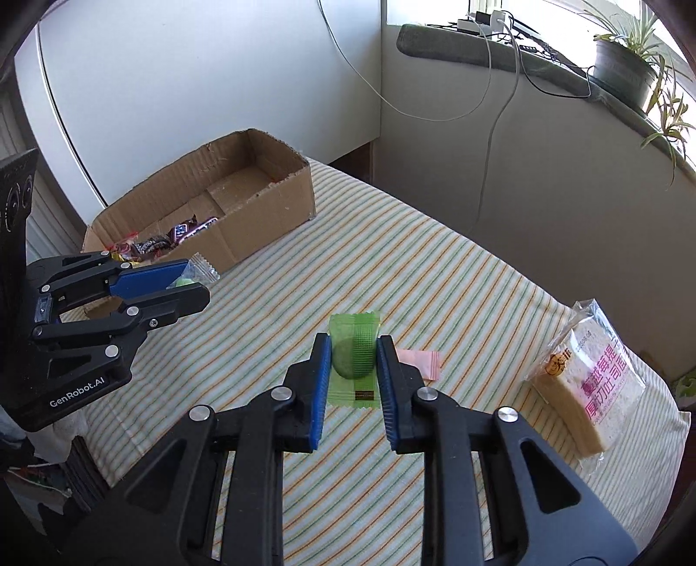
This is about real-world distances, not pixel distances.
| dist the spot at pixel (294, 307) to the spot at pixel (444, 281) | 13.0 cm |
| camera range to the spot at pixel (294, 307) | 21.7 cm |
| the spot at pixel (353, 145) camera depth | 60.5 cm |
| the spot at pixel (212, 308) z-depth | 21.8 cm |
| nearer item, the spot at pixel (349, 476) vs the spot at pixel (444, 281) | the spot at pixel (349, 476) |
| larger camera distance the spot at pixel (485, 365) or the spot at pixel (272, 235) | the spot at pixel (272, 235) |
